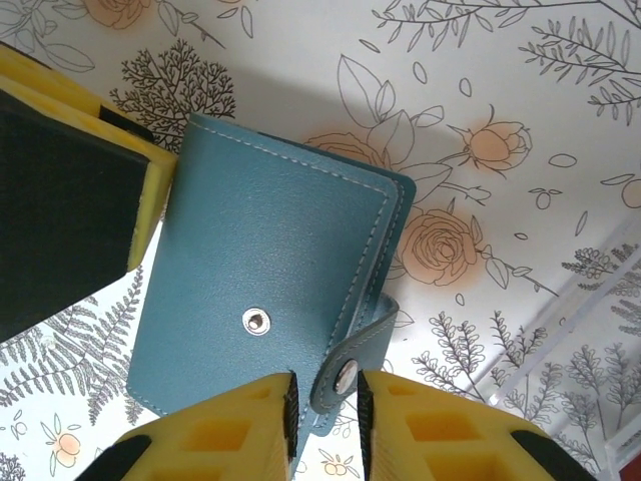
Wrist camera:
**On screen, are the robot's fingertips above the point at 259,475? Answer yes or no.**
yes

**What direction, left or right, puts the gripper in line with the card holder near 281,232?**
left

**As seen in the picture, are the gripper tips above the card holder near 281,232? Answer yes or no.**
no

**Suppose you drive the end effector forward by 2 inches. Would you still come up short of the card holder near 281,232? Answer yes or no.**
no

